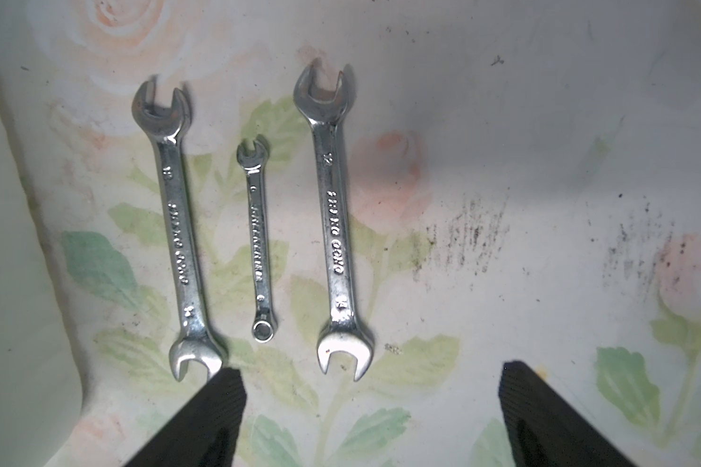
**Question:** Please give the three-axis offset from the jaws to the mid open-end wrench at (x=253, y=160).
**Answer:** 5.5cm to the left, 3.0cm up, 8.6cm forward

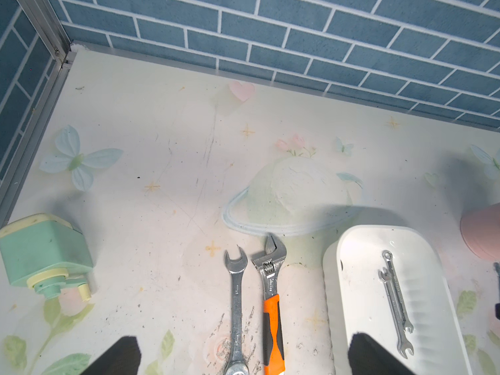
**Question:** Please give the three-axis offset from the jaws to the small wrench at (x=404, y=345).
**Answer:** 24.6cm to the right, 23.9cm down, 15.4cm forward

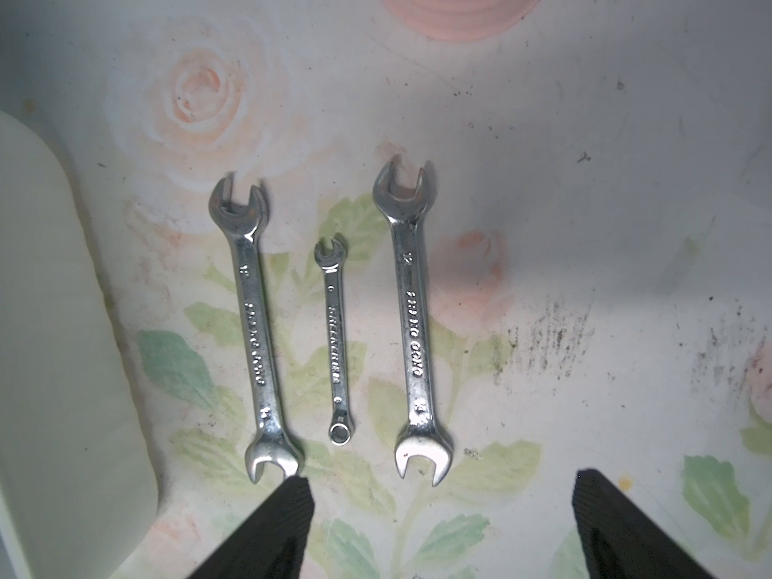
**Question:** Please give the three-axis offset from the jaws to the mid open-end wrench at (x=331, y=260).
**Answer:** 5.1cm to the left, 3.1cm up, 8.8cm forward

